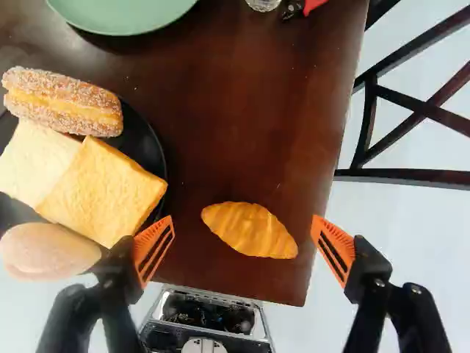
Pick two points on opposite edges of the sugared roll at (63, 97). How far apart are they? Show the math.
True span: about 6.2 cm
Edges: (54, 130), (70, 77)
Span in pixels = sqrt((70 - 54)^2 + (130 - 77)^2) = 55 px
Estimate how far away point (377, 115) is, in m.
1.01
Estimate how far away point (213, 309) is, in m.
0.91
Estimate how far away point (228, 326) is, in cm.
87.6
